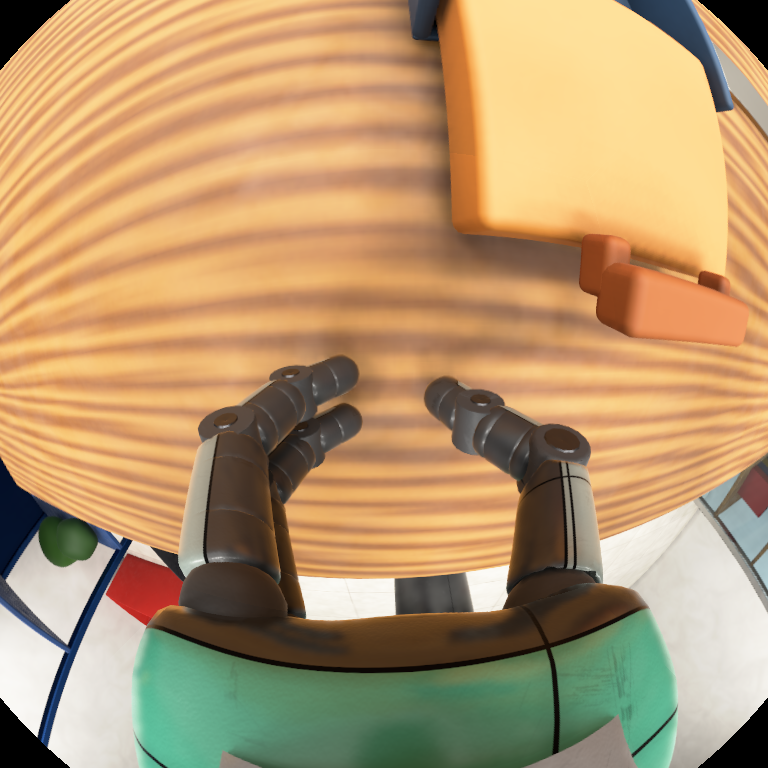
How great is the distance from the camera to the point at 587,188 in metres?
0.062

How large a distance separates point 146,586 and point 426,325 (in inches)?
120.13

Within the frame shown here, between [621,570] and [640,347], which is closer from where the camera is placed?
[640,347]

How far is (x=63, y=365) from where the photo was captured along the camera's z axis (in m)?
0.133

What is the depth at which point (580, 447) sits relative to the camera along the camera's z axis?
74mm

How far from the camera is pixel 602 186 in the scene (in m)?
0.061

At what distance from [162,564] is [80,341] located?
2.904 metres

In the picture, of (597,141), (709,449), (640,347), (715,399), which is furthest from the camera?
(709,449)

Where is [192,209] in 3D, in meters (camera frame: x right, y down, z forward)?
(-0.089, -0.081, 0.102)

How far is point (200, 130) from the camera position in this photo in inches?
3.30

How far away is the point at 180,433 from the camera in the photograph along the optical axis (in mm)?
157

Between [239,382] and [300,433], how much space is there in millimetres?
57

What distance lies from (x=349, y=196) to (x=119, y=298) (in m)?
0.139

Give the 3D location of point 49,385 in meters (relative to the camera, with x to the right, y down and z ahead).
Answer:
(-0.289, 0.001, 0.140)

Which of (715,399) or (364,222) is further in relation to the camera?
(715,399)

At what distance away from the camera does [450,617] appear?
3.2cm

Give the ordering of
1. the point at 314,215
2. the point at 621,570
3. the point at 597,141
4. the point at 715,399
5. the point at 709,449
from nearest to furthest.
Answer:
the point at 597,141
the point at 314,215
the point at 715,399
the point at 709,449
the point at 621,570

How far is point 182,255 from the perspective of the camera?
11.1 centimetres

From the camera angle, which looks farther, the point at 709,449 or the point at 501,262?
the point at 709,449

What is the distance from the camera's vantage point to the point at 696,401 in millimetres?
154

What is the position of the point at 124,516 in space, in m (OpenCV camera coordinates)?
(-0.275, 0.140, 0.209)

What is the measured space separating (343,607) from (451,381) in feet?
8.266

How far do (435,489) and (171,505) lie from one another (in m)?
0.213
